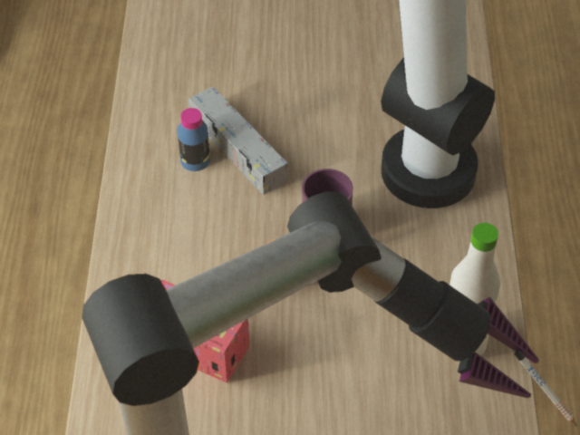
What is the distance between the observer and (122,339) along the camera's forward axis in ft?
2.892

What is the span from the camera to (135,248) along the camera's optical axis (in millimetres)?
1684

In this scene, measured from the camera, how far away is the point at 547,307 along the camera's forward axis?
2.695 meters

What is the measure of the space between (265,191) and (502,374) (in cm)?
59.3

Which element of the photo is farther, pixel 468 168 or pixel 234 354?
pixel 468 168

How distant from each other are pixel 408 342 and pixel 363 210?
227 mm

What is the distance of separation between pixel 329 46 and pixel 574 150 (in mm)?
1233

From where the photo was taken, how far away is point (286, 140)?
5.937ft

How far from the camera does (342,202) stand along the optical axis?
1.189 meters

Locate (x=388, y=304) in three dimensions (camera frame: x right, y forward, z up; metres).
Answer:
(0.097, 1.200, -0.085)

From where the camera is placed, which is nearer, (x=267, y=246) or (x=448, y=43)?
(x=267, y=246)

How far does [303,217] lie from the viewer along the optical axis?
3.878 feet

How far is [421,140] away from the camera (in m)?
1.662

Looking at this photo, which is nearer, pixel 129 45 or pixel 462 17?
pixel 462 17

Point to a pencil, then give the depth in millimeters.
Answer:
[545,386], 1273 millimeters

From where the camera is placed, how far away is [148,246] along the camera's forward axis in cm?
168.7

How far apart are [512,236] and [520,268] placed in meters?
1.091

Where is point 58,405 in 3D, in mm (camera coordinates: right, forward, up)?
(-485, 2543, -394)
